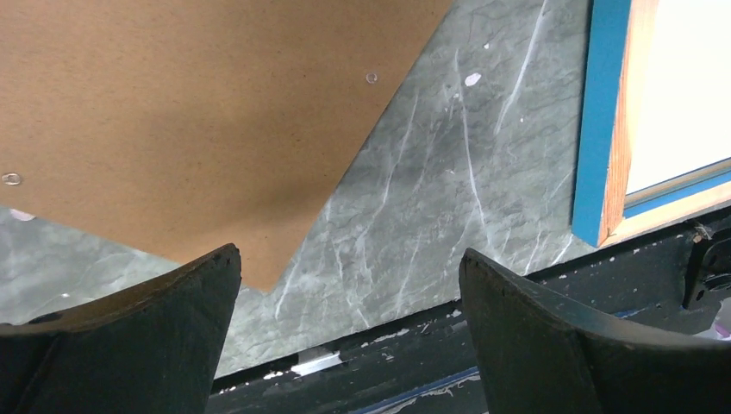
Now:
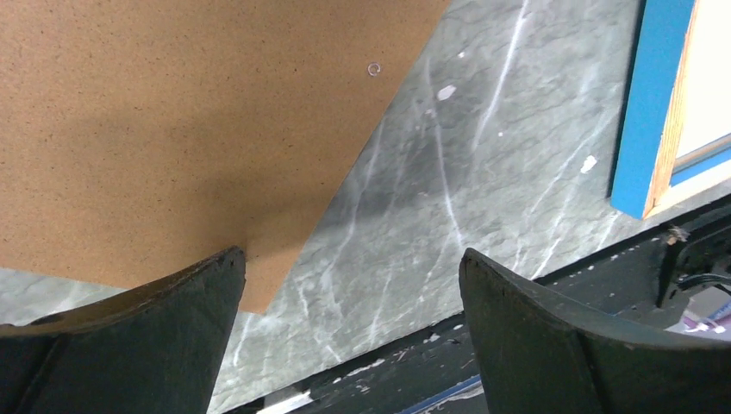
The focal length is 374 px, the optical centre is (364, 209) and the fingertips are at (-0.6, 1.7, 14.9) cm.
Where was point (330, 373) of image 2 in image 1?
[359, 338]
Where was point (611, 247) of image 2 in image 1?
[633, 240]
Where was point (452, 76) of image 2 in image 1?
[478, 65]
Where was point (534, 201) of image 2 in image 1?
[553, 186]
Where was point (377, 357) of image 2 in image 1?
[402, 326]
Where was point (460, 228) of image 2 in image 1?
[483, 207]
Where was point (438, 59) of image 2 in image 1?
[465, 50]
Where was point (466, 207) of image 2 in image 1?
[489, 187]
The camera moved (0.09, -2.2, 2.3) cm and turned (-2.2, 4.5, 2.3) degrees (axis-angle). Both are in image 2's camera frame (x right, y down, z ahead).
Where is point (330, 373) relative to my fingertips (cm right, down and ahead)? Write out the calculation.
Match in image 1: (359, 338)
Lens distortion: small
With the camera's turn undone = (359, 338) rotated by (2.2, -4.5, -2.3) degrees = (335, 323)
Shift in y = 323 - 373 = -50 px
Pixels from centre = 323 - 209 = 114 px
Depth = (focal length · move down - pixels from centre · move ahead) / shift = (374 · (-2.2) - 114 · 2.3) / (-50) = (-822.8 - 262.2) / (-50) = -1085 / (-50) = 21.7 cm
Right of the camera = (x - centre x) · depth / focal length = (330 - 364) · 21.7 / 374 = -2.0 cm
Down from the camera = (y - centre y) · depth / focal length = (373 - 209) · 21.7 / 374 = 9.5 cm
From the fingertips = (right, down, depth) - fingertips = (-2.0, 9.5, 21.7) - (-0.6, 1.7, 14.9) = (-1.4, 7.8, 6.8) cm
Would the fingertips close on that exact spot? no
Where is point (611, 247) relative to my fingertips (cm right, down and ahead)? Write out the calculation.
Match in image 1: (633, 240)
Lens distortion: small
With the camera's turn undone = (633, 240) rotated by (2.2, -4.5, -2.3) degrees = (591, 215)
Shift in y = 215 - 247 = -32 px
Pixels from centre = 215 - 209 = 6 px
Depth = (focal length · move down - pixels from centre · move ahead) / shift = (374 · (-2.2) - 6 · 2.3) / (-32) = (-822.8 - 13.8) / (-32) = -836.6 / (-32) = 26.1 cm
Right of the camera ≈ 17.5 cm
Down from the camera ≈ 2.7 cm
From the fingertips = (right, down, depth) - fingertips = (17.5, 2.7, 26.1) - (-0.6, 1.7, 14.9) = (18.1, 1.0, 11.2) cm
Would the fingertips close on that exact spot? no
